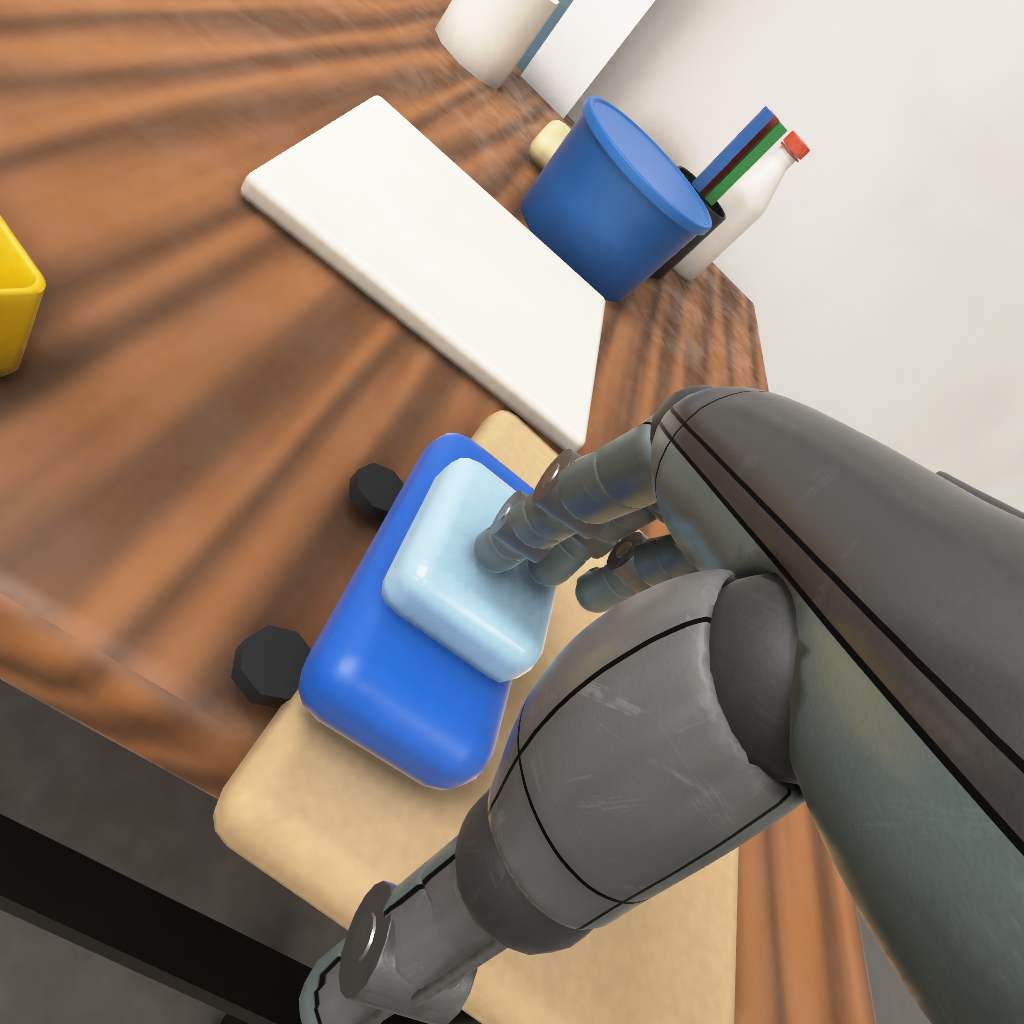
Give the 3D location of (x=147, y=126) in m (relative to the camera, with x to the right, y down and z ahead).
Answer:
(-0.200, -0.212, 0.385)

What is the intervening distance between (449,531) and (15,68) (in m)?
0.334

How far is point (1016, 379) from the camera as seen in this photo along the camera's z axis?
1.180 meters

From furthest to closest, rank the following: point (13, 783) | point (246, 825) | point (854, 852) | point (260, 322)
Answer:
point (13, 783) > point (260, 322) > point (246, 825) > point (854, 852)

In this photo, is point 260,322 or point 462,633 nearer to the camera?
point 462,633

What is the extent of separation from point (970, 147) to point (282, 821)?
1232mm

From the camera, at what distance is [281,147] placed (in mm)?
463

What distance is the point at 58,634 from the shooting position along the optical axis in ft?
0.730

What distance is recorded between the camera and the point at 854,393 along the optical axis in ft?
4.104

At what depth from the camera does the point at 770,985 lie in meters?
0.333

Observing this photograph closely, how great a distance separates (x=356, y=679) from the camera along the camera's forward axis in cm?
21.1

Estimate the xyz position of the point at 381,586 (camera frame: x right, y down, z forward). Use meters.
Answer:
(-0.044, 0.025, 0.235)

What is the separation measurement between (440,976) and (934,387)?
135.7 centimetres

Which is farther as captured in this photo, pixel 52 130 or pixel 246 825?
pixel 52 130

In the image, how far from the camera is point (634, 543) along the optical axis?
233 mm

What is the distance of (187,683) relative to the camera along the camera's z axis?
0.237m

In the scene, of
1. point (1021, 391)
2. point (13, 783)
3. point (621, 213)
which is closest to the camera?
point (621, 213)

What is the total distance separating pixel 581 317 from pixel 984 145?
817 millimetres

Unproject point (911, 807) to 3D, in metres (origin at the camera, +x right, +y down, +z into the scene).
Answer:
(0.035, 0.026, 0.061)

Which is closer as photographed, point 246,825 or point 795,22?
point 246,825

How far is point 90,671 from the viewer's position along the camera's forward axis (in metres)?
0.226

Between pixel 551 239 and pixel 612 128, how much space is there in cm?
10.8

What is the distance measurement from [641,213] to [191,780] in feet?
1.840
